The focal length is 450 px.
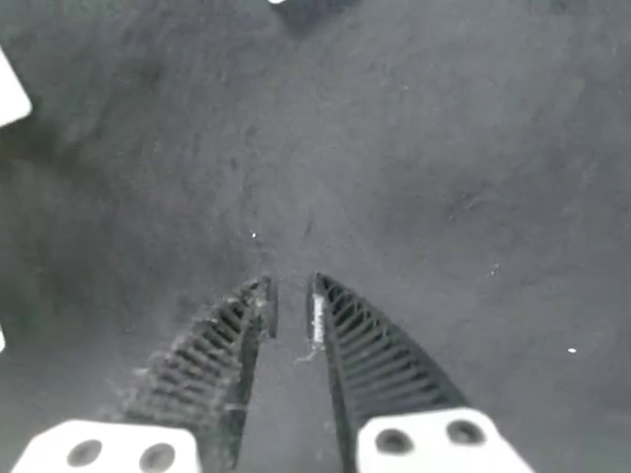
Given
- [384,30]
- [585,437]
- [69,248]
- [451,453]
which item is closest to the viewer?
[451,453]

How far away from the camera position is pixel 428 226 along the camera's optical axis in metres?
0.169

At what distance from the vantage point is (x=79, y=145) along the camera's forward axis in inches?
6.19

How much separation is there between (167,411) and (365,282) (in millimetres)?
105

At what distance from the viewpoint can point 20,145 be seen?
157 millimetres

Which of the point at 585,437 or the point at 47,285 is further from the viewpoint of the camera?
the point at 585,437

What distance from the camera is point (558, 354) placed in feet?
0.614

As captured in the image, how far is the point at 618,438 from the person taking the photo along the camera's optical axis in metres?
0.202

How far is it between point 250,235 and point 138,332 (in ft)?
0.204

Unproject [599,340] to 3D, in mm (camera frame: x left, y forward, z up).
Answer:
(-120, 185, -46)

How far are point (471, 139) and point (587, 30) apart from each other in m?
0.050

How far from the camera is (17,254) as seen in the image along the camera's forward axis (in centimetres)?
16.9

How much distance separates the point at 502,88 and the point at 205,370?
13.2cm

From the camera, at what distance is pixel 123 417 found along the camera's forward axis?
81mm

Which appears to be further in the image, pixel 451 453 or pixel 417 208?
pixel 417 208

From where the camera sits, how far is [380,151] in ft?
0.524

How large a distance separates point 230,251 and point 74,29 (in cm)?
9.0

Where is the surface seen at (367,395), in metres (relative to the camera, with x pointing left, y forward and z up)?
(-0.011, 0.087, -0.032)

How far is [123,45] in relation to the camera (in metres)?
0.148

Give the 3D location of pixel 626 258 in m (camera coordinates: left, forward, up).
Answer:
(-0.123, 0.174, -0.011)

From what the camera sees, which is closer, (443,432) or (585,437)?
(443,432)

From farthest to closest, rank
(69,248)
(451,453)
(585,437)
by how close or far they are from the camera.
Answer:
(585,437), (69,248), (451,453)
